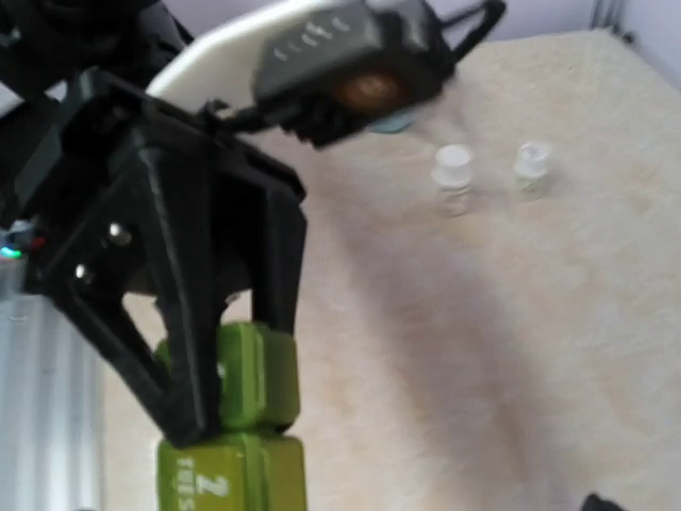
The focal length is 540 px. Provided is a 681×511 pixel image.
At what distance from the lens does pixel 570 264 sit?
444 millimetres

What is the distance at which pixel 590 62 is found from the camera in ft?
2.157

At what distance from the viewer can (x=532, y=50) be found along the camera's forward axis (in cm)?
68.2

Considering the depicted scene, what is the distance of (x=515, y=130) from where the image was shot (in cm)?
56.9

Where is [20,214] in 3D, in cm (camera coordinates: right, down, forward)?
(-9.9, -1.3, 15.7)

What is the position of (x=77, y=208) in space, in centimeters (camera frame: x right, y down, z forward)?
(-8.2, -1.5, 16.3)

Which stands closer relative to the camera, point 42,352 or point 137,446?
point 137,446

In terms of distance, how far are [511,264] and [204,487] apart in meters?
0.370

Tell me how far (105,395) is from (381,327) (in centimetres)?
22.3

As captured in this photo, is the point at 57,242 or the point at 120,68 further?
the point at 120,68

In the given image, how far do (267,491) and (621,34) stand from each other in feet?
2.729

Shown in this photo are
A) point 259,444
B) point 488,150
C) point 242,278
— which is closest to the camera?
point 259,444

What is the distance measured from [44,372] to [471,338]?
13.71 inches

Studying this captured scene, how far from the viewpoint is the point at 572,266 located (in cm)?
44.2

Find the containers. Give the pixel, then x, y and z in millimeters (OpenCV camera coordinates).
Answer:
(234, 440), at (-26, 47, 133)

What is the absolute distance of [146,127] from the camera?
0.145 meters

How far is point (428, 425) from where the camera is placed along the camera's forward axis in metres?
0.364

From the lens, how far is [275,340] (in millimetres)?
147
